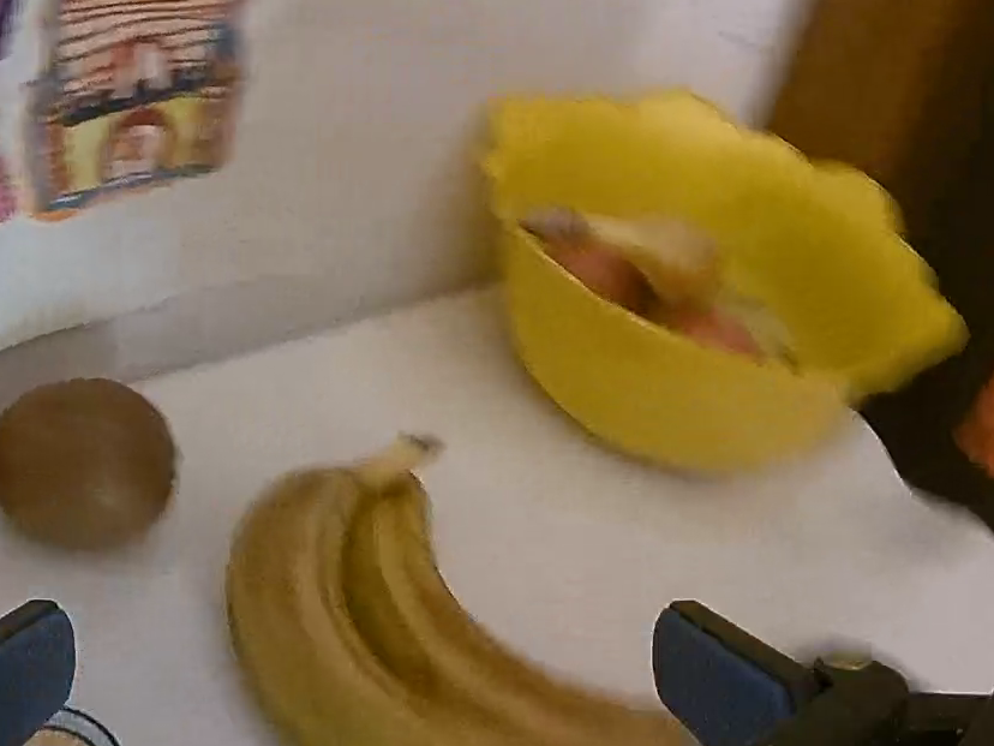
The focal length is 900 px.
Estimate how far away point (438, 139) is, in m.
0.403
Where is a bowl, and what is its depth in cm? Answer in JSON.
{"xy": [809, 239], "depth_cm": 40.9}
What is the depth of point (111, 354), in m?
0.356
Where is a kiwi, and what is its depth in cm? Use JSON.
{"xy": [83, 457], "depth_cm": 27.3}
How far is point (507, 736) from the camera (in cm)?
22.8
